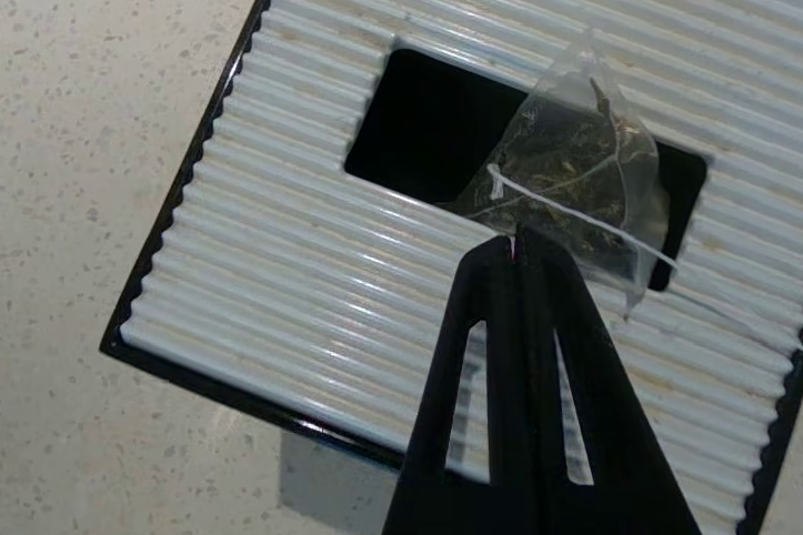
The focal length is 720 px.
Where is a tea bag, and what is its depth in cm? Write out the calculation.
Location: (570, 180)
Opposite edges: (508, 123), (666, 231)
Apparent size = √((666 − 508)² + (231 − 123)²) = 191 px
Physical size ≈ 3.8 cm
Depth = focal length × physical size ÷ apparent size = 720 × 3.8 ÷ 191 = 14.3 cm
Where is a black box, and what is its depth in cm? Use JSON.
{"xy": [365, 248], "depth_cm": 13.8}
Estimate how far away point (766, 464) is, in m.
0.133
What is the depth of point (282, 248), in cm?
13.7
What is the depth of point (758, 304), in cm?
13.6
